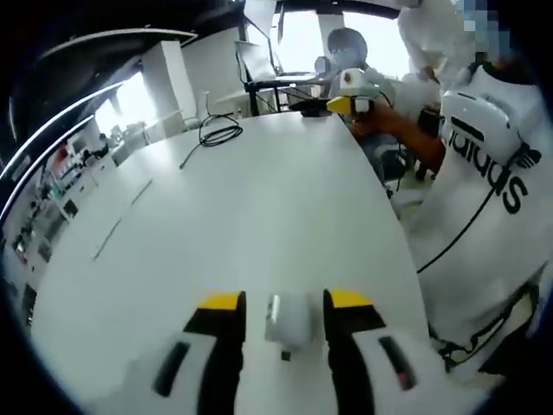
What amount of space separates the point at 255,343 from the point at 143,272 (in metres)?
0.204

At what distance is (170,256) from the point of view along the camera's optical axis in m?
0.231

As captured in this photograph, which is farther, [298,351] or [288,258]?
[288,258]

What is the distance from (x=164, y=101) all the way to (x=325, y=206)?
15.813 ft

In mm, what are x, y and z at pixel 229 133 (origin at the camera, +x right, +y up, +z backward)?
(-180, 258, -589)

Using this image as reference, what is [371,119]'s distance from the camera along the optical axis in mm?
321

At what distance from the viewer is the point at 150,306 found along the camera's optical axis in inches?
6.63

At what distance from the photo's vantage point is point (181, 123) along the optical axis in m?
3.097

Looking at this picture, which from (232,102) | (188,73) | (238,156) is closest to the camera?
(238,156)

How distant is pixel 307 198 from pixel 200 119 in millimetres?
3177

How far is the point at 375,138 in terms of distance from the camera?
0.785 m

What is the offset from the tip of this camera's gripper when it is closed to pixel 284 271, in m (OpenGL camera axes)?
(0.007, -0.022, -0.071)

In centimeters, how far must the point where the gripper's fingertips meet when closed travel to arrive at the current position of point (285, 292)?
6.5

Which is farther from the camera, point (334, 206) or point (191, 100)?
point (191, 100)

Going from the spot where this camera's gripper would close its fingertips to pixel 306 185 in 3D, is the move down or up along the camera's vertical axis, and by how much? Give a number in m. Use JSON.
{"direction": "up", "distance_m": 0.087}

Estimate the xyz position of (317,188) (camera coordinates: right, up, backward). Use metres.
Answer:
(0.061, 0.031, -0.296)

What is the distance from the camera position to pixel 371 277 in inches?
6.67

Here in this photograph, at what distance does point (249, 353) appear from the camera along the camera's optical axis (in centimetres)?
12.9

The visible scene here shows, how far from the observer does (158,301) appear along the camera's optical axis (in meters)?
0.175

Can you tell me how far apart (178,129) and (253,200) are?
12.378 ft

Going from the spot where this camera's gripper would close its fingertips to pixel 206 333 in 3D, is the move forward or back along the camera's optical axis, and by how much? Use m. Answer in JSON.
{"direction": "back", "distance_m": 0.063}

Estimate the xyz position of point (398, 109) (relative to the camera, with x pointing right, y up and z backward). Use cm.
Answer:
(65.1, 53.6, -73.9)

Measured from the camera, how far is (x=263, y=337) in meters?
0.141

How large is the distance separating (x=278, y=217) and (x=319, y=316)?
148 mm

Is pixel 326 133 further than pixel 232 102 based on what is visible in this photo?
No

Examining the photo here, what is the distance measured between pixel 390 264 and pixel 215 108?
18.254 feet

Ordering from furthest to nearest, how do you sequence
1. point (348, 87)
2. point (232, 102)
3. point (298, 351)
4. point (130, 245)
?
point (232, 102)
point (348, 87)
point (130, 245)
point (298, 351)
